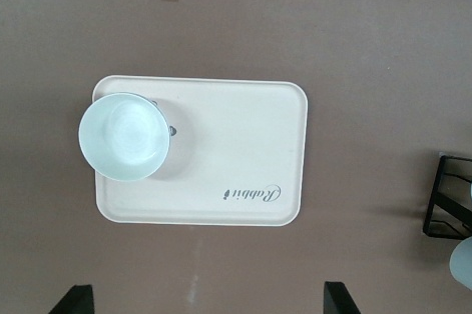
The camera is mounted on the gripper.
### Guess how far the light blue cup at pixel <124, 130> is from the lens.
0.552 metres

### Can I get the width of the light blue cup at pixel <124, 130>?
0.117 metres

